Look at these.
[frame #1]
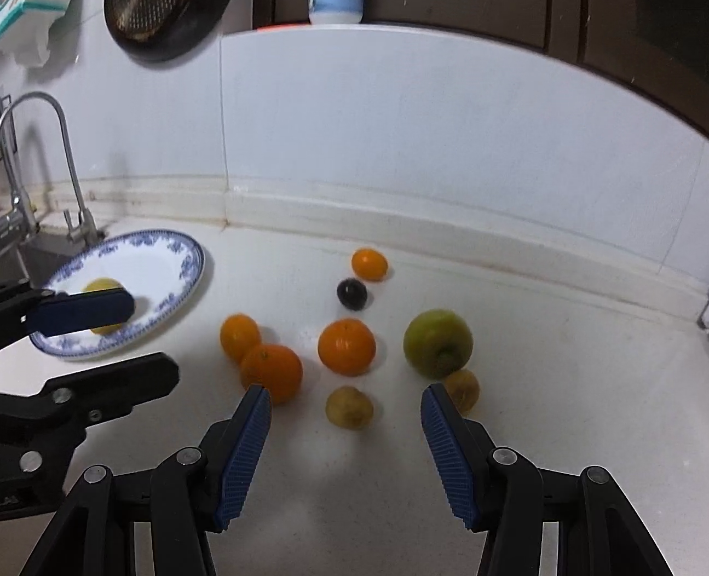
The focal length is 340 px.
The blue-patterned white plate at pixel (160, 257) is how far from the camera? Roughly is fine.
Roughly 338 mm.
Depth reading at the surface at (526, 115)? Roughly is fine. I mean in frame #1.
It's roughly 274 mm from the lens.
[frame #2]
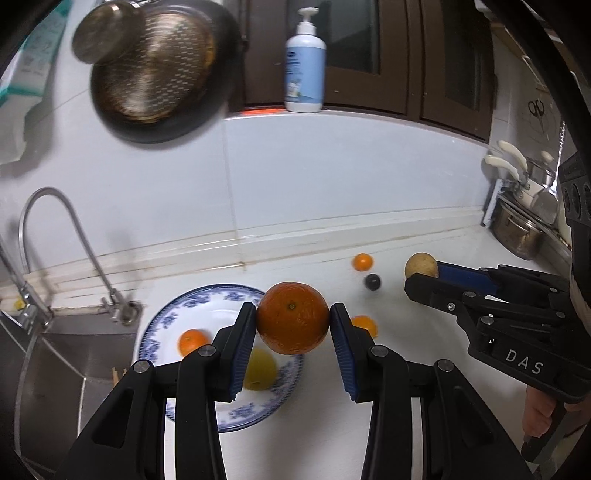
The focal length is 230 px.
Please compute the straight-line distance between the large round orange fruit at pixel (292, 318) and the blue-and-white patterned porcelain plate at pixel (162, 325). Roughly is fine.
Approximately 261 mm.
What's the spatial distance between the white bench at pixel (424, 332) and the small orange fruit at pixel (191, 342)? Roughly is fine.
Best guess: 311 mm.
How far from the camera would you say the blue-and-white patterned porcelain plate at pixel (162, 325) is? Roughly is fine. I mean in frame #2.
Its depth is about 272 mm.
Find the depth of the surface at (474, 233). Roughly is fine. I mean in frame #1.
Approximately 349 mm.
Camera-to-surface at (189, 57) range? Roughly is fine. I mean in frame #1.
Around 305 mm.
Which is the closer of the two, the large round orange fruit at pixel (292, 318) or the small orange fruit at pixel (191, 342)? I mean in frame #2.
The large round orange fruit, it seems.
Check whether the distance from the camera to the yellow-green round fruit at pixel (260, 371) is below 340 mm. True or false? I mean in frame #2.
True.
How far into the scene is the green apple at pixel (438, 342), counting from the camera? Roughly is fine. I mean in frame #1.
Looks like 214 mm.
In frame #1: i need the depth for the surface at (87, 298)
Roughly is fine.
Looks like 122 mm.
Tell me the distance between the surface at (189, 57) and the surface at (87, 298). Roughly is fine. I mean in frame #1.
It comes to 349 mm.
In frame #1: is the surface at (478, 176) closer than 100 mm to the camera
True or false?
False.
